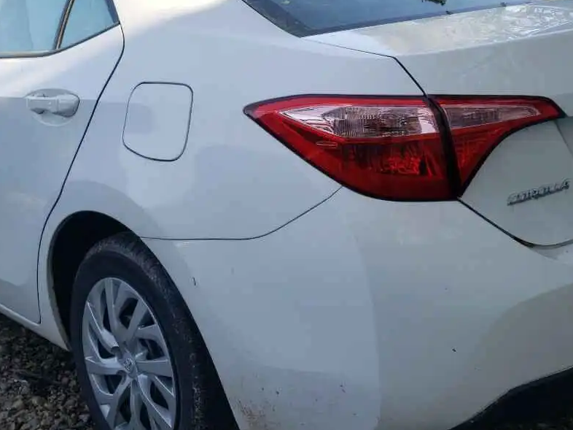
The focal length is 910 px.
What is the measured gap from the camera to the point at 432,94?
1.86m

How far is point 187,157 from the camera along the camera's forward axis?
2108 millimetres

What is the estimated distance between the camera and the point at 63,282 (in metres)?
2.79

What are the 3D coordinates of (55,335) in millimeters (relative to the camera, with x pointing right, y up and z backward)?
(-707, -365, -2835)

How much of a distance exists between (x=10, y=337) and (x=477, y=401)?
237 cm

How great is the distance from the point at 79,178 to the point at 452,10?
3.58 ft

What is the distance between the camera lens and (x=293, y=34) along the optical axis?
2.11 metres

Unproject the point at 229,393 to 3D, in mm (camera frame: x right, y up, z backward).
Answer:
(-133, -415, -2171)

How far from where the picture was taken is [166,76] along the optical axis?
2.23 meters

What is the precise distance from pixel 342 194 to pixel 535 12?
0.87 m

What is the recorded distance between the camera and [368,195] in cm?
186

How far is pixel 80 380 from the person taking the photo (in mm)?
2763

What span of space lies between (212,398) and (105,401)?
0.53 meters

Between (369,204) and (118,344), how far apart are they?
99 cm

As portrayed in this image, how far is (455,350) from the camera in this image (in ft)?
6.18

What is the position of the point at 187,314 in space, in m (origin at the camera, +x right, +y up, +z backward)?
(-0.24, -0.24, -2.23)

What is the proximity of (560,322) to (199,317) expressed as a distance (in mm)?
811

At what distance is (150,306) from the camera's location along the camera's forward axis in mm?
2333
